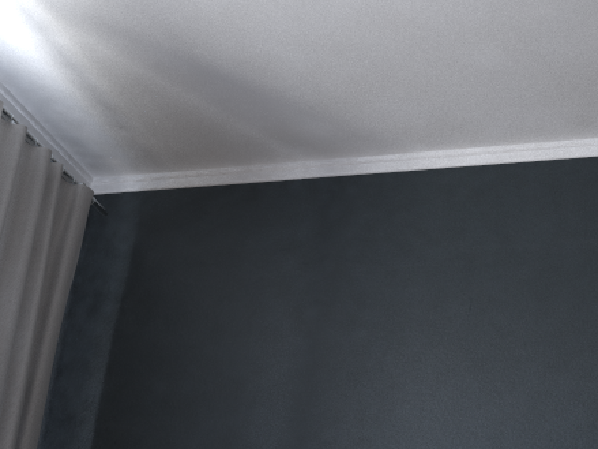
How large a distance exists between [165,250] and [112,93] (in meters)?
0.56

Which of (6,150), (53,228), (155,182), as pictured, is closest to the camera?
(6,150)

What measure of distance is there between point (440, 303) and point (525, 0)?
946mm

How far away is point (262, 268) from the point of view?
12.8 feet

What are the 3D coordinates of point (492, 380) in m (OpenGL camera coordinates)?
(0.56, -0.45, -3.43)

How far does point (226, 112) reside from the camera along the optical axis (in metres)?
3.80

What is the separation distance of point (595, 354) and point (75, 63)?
1.73 m

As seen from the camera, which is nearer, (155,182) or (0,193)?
(0,193)

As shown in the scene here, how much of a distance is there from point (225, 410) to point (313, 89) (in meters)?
1.00

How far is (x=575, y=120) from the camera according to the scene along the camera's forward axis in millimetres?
3608

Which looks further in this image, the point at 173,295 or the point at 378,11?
the point at 173,295

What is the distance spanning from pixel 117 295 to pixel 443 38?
55.4 inches

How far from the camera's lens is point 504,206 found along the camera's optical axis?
145 inches

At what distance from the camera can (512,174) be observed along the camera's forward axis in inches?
147

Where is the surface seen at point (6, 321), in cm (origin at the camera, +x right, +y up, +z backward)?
(-80, -27, -340)

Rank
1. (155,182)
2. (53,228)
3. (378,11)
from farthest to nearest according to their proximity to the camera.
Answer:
(155,182) > (53,228) > (378,11)

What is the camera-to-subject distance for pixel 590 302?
11.3 ft

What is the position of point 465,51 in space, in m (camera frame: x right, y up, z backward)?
(0.46, 0.48, -3.38)

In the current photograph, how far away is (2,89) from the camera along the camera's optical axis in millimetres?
3816

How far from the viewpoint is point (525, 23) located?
324cm

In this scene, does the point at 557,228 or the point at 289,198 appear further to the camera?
the point at 289,198

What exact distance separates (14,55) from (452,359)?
1.55 metres

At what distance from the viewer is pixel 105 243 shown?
13.6ft
